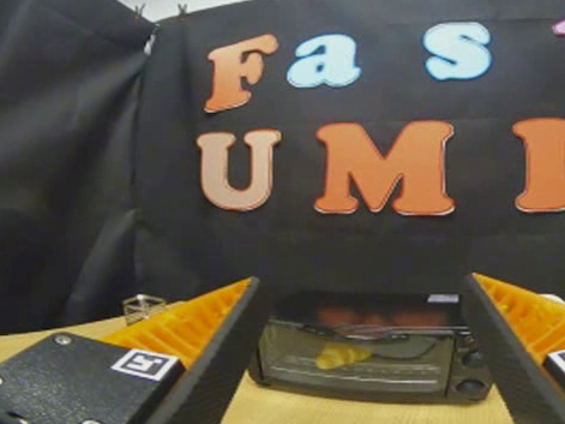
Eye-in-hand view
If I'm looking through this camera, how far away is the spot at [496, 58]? 34.2 in
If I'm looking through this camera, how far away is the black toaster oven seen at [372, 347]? 21.8 in
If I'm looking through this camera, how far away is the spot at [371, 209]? 40.8 in
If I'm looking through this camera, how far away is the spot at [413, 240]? 39.0 in
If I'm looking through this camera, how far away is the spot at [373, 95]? 40.1 in
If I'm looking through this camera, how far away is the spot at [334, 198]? 42.5 in
